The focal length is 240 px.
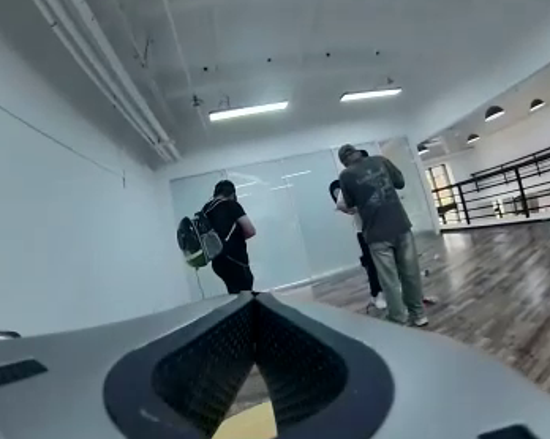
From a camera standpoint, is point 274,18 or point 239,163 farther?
point 239,163

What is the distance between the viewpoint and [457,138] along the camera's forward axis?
507.2 cm

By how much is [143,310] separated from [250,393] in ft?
5.833

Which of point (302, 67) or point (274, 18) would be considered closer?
point (274, 18)

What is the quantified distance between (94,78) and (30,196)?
1.181 metres

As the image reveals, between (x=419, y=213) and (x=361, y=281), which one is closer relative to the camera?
(x=361, y=281)

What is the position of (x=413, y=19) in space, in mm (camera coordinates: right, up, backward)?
(2335, 3085, -2782)

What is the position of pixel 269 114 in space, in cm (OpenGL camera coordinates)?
(-8.9, 208.2, -446.0)

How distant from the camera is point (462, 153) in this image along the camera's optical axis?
16.484 ft

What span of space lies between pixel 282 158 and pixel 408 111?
134.02 inches

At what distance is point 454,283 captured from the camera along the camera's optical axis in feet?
8.004

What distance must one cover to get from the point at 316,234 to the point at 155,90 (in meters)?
3.663

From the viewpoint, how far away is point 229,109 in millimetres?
3141

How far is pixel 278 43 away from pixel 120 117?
2.598m

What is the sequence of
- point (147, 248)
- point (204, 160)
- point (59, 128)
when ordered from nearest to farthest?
point (59, 128) → point (147, 248) → point (204, 160)

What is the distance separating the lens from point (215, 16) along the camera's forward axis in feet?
7.305

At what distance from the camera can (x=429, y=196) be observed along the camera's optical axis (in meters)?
4.898

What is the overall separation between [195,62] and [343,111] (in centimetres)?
323.8

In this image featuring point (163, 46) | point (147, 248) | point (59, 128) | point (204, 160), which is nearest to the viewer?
point (59, 128)

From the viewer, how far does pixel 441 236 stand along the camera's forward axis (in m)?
4.643

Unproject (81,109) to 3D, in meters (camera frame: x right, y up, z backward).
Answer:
(-1.985, 1.063, -1.831)

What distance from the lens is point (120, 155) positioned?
2.724 m

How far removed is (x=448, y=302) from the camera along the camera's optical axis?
2.110 metres
